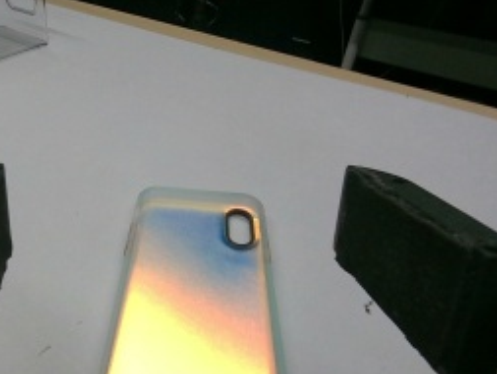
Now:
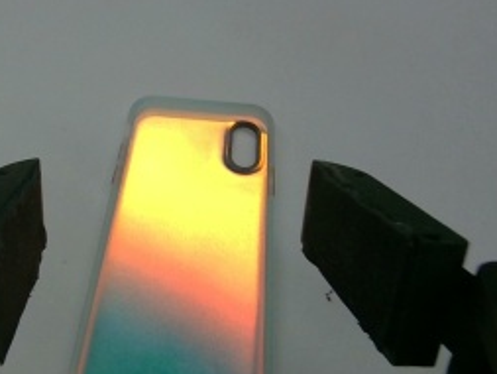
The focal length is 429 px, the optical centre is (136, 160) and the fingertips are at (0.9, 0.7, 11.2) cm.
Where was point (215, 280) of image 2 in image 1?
[226, 333]
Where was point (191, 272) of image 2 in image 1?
[204, 326]
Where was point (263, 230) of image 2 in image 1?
[265, 292]
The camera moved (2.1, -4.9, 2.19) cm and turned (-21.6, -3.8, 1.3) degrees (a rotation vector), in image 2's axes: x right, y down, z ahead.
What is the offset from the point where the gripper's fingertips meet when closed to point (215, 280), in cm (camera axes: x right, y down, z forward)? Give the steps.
In image 1: (226, 333)
Lens distortion: small
Corrected for the turn = (226, 333) rotated by (21.6, 3.8, -1.3) degrees = (251, 162)
Disparity in y = 162 − 280 = -118 px
Pixels from centre = 162 − 160 = 2 px
Depth = (focal length × move down − pixels from centre × move ahead) ÷ disparity = (429 × (-4.9) − 2 × 2.19) ÷ (-118) = (-2102.1 − 4.38) ÷ (-118) = -2106.48 ÷ (-118) = 17.9 cm
Right of the camera = (x − centre x) × depth ÷ focal length = (215 − 136) × 17.9 ÷ 429 = 3.3 cm
Down from the camera = (y − centre y) × depth ÷ focal length = (280 − 160) × 17.9 ÷ 429 = 5.0 cm
Offset = (right, down, depth) − fingertips = (3.3, 5.0, 17.9) − (0.9, 0.7, 11.2) = (2.4, 4.3, 6.7) cm
If I closed now, would that point be between the fingertips? no
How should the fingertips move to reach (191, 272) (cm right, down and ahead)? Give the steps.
In image 1: (204, 326)
Lens distortion: small
Corrected for the turn = (204, 326) rotated by (21.6, 3.8, -1.3) degrees = (230, 156)
Disparity in y = 156 − 272 = -116 px
Pixels from centre = 156 − 160 = -4 px
Depth = (focal length × move down − pixels from centre × move ahead) ÷ disparity = (429 × (-4.9) − (-4) × 2.19) ÷ (-116) = (-2102.1 − (-8.76)) ÷ (-116) = -2093.34 ÷ (-116) = 18.0 cm
Right of the camera = (x − centre x) × depth ÷ focal length = (191 − 136) × 18.0 ÷ 429 = 2.3 cm
Down from the camera = (y − centre y) × depth ÷ focal length = (272 − 160) × 18.0 ÷ 429 = 4.7 cm
Offset = (right, down, depth) − fingertips = (2.3, 4.7, 18.0) − (0.9, 0.7, 11.2) = (1.4, 4.0, 6.8) cm
If I closed now, would that point be between the fingertips? no
